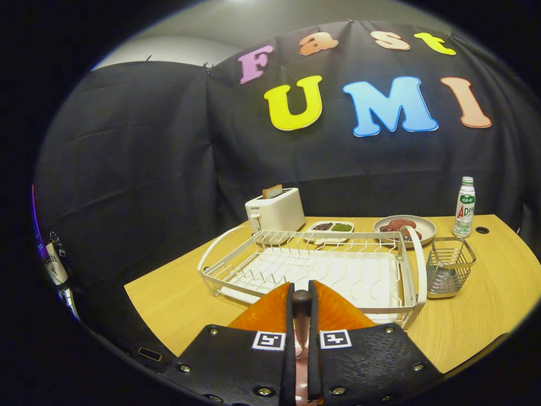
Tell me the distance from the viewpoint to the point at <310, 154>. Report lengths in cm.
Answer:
75.9 centimeters.
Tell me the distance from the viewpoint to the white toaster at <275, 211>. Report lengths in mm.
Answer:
573 millimeters.
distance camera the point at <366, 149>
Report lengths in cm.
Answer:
61.1 centimeters.
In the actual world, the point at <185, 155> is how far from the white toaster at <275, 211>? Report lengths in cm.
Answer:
68.0 centimeters.
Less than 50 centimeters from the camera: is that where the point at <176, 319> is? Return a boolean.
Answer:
True
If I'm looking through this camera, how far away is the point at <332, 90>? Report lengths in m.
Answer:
0.603 meters.
